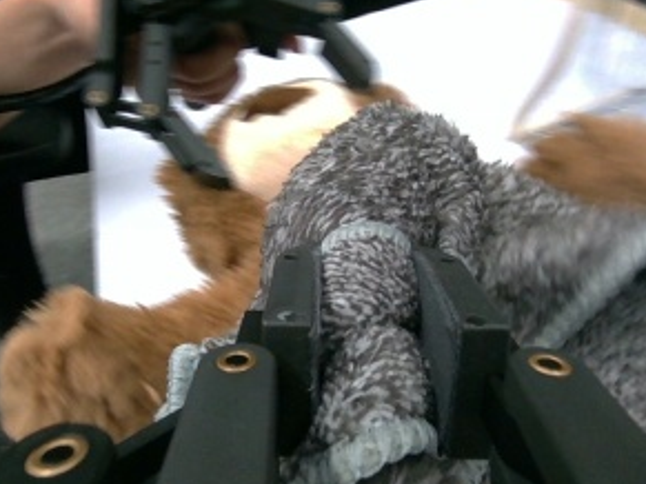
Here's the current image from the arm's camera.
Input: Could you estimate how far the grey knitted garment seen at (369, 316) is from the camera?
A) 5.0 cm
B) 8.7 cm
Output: B
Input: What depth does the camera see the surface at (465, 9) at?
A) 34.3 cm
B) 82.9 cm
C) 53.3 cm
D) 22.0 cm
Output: C
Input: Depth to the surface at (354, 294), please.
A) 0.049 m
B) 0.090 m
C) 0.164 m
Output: B
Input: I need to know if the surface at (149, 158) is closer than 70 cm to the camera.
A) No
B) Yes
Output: B
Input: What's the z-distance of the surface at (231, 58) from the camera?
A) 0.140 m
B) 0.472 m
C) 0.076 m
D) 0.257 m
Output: D
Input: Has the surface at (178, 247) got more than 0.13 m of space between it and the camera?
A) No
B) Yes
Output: B
